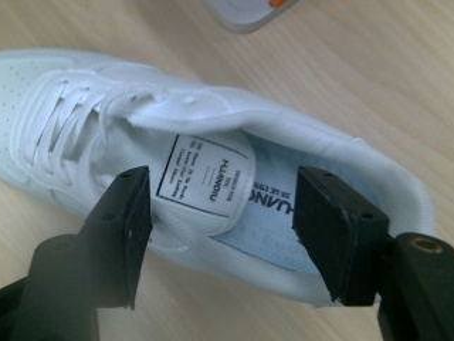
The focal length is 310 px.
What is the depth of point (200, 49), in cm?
22.7
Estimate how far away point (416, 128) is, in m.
0.211
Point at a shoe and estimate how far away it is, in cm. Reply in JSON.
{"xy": [63, 117], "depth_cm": 15.3}
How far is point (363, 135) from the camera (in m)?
0.213
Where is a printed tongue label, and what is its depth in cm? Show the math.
Position in the image: (206, 181)
Edge pixels: (169, 157), (249, 184)
Apparent size = √((249 - 169)² + (184 - 157)²) = 84 px
Physical size ≈ 4.3 cm
Distance = focal length × physical size / apparent size = 310 × 4.3 / 84 = 15.9 cm
